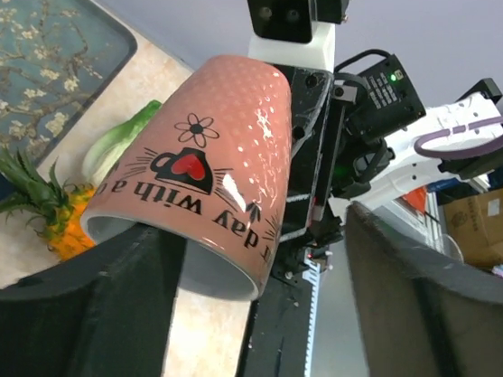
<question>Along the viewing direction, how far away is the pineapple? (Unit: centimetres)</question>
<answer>46.4</answer>
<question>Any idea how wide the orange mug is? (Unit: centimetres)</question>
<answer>5.7</answer>
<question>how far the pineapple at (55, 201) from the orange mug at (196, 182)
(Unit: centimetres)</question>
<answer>41.4</answer>
